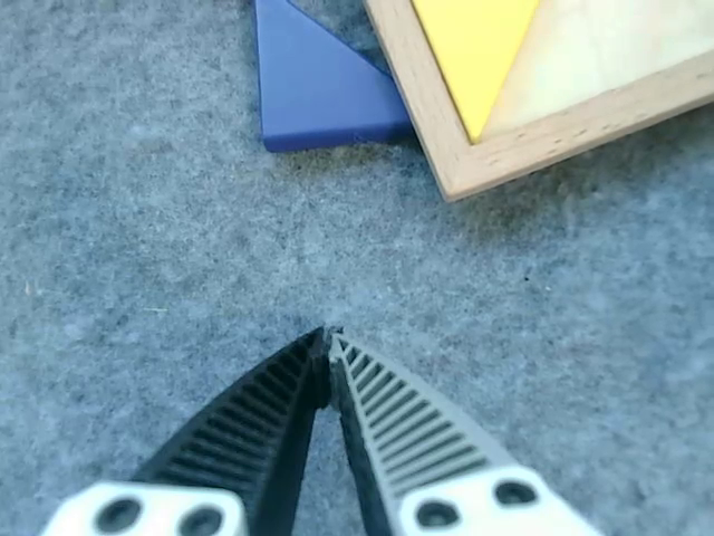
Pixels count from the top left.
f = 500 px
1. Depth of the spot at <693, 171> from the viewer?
0.121 m, roughly.
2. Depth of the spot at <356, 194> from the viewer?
0.136 m, roughly.
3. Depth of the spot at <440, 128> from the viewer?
0.120 m, roughly.
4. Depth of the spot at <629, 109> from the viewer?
0.115 m, roughly.
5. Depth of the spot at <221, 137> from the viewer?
0.144 m, roughly.
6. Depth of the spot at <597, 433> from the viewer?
0.121 m, roughly.
